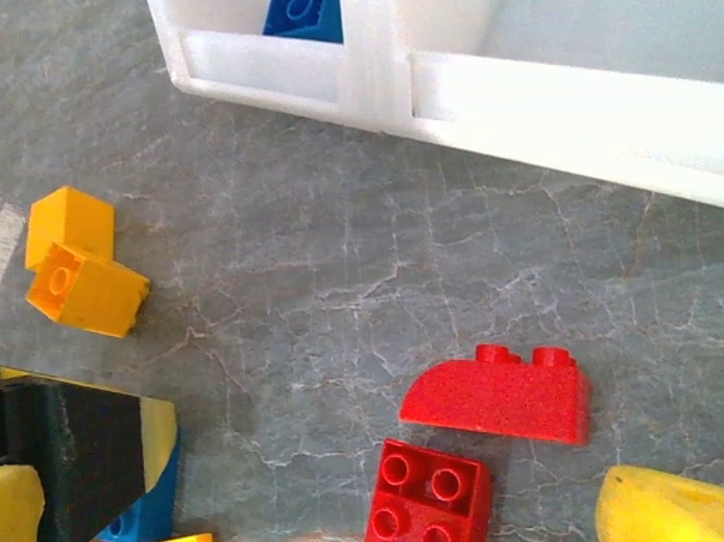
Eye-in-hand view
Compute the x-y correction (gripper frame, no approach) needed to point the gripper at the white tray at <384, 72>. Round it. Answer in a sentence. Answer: Shift it 1 in right and 2 in up.
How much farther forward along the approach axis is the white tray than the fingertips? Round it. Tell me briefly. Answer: Roughly 5 in ahead of the tips.
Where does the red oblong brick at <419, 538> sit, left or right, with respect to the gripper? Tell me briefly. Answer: Right, no doubt.
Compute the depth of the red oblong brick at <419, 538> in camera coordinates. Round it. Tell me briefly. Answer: Maybe 6 in.
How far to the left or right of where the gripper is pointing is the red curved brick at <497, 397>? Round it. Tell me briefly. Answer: About 2 in right, I think.
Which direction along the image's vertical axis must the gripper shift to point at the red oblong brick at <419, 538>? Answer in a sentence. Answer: Nudge it down.
